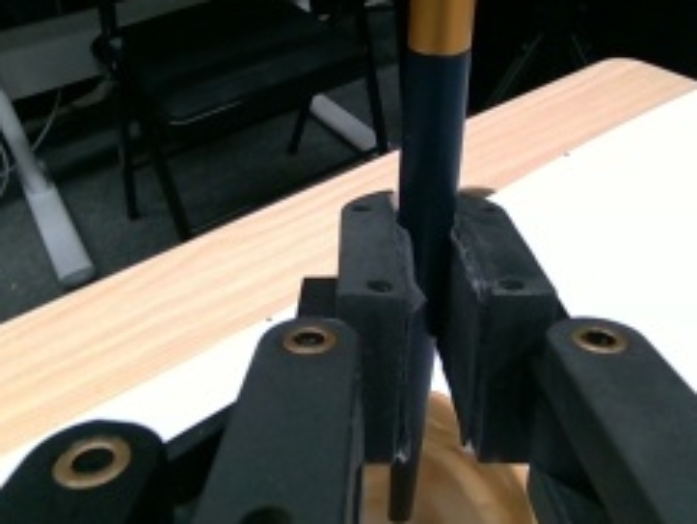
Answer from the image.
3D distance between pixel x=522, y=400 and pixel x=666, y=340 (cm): 21.3
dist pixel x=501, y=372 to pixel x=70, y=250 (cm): 141.2
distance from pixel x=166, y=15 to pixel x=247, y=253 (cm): 103.2
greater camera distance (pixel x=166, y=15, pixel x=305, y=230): pixel x=166, y=15
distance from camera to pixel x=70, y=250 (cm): 135.6
